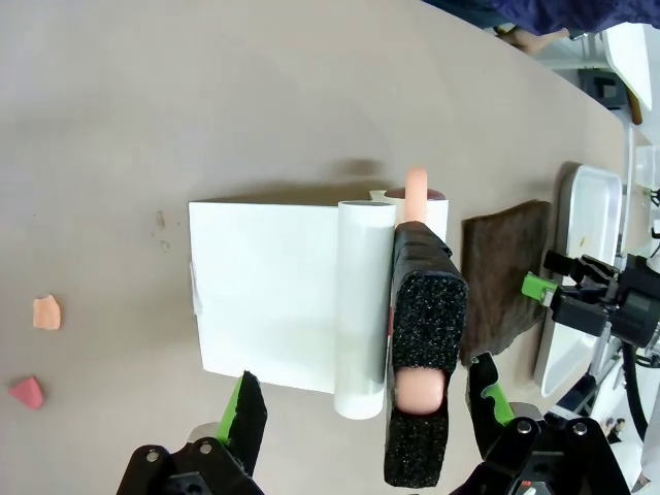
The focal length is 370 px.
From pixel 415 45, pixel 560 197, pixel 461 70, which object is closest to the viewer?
pixel 415 45

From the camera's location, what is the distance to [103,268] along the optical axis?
17.6 cm

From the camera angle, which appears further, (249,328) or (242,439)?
(249,328)

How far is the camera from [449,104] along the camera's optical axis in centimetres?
29.1

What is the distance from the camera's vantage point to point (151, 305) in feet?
0.638

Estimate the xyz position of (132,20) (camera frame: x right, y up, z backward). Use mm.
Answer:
(-106, 125, -154)

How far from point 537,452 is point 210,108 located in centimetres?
21.1

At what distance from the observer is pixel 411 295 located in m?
0.098

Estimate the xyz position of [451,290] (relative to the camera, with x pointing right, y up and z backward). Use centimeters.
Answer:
(3.2, -1.0, -9.7)

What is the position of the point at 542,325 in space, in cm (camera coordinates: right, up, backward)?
(31.5, -10.7, -48.7)

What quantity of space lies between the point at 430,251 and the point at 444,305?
2.9 cm

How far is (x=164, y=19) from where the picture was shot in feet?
0.536

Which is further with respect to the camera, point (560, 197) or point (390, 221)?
point (560, 197)

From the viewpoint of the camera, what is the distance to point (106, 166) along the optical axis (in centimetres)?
16.7

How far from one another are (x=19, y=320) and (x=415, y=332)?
20.0 cm

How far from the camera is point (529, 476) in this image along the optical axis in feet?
0.249

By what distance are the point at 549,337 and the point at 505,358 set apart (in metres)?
0.102

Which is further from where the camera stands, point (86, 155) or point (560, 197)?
point (560, 197)

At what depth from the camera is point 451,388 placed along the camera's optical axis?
37.5cm

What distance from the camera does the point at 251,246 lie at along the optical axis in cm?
19.1

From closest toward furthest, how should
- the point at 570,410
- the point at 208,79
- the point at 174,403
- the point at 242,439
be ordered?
the point at 242,439
the point at 208,79
the point at 174,403
the point at 570,410

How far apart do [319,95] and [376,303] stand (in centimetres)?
14.0

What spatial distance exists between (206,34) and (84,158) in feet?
0.313
